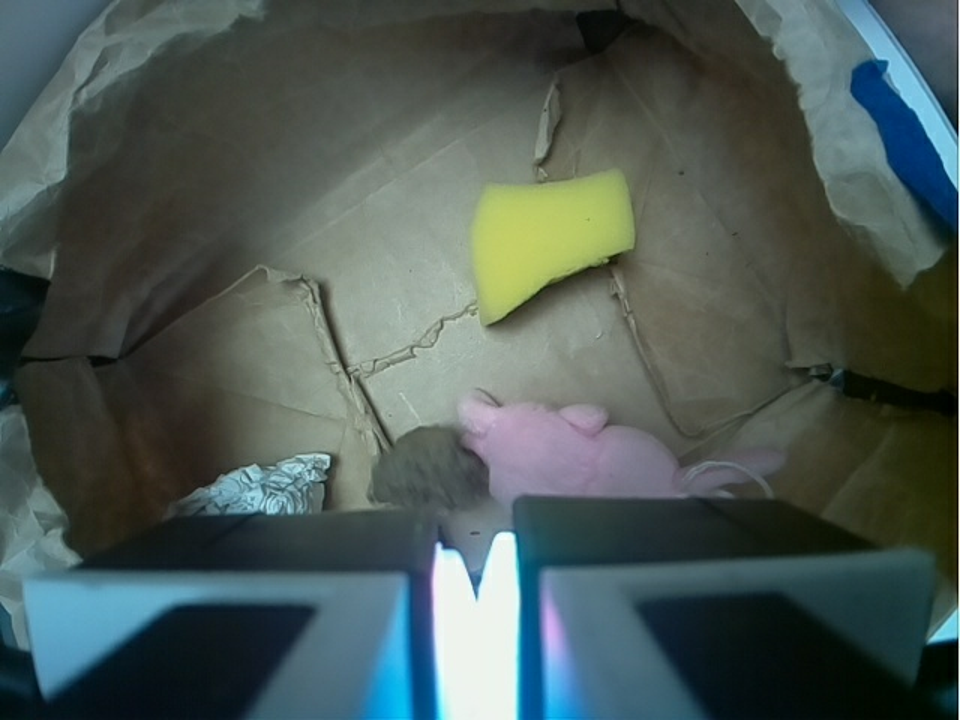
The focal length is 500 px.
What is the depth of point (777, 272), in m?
0.180
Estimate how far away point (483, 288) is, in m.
0.166
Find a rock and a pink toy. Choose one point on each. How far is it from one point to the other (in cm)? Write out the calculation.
Rock: pixel (428, 467), depth ~ 17.3 cm
Pink toy: pixel (602, 458), depth ~ 16.0 cm
Difference across the image ~ 5.7 cm
Depth difference = 17.3 - 16.0 = 1.3 cm
Total distance = sqrt(difference across the image**2 + depth difference**2) = sqrt(5.7**2 + 1.3**2) = 5.8 cm
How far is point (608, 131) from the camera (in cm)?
18.5
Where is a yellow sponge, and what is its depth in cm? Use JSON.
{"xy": [551, 236], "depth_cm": 15.7}
